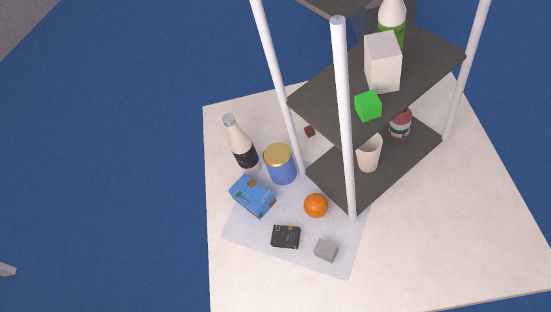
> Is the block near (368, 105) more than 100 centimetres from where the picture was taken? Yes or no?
no
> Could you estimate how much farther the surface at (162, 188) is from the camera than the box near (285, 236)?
about 133.6 centimetres
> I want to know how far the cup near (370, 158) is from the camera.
about 94.1 centimetres
